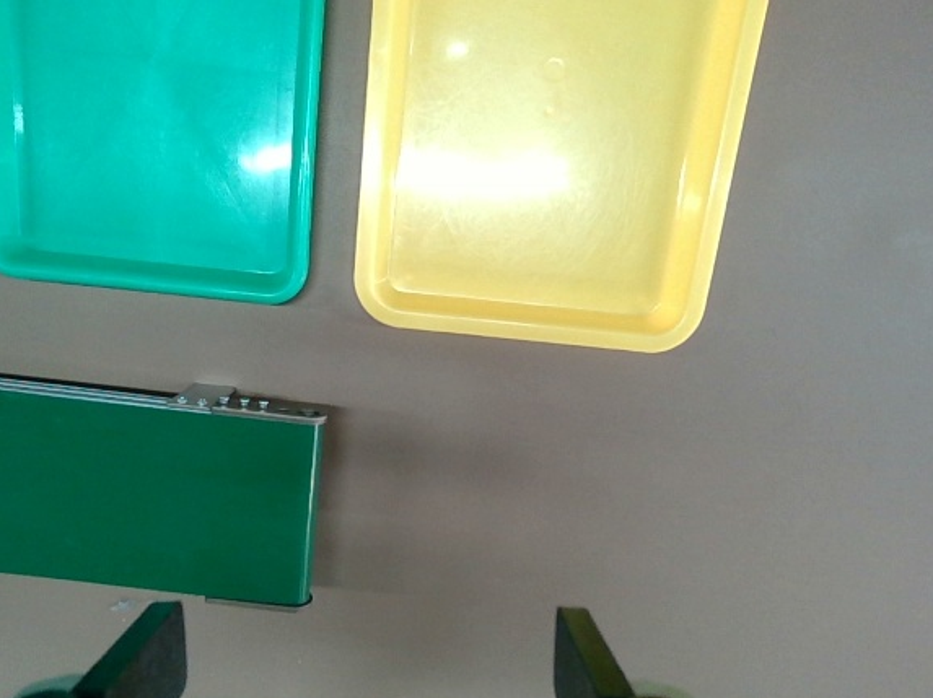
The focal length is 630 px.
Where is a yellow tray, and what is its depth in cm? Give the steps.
Position in the image: (552, 139)
Edges: (363, 152), (730, 177)
Size in the image = √((730 - 363)² + (177 - 152)²) = 368 px
Physical size ≈ 26.5 cm
Distance = focal length × physical size / size in the image = 630 × 26.5 / 368 = 45.4 cm
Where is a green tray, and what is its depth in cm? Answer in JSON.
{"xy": [144, 129], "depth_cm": 47.4}
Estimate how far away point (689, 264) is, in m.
0.47
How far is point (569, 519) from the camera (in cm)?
54.8
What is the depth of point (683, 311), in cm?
47.9
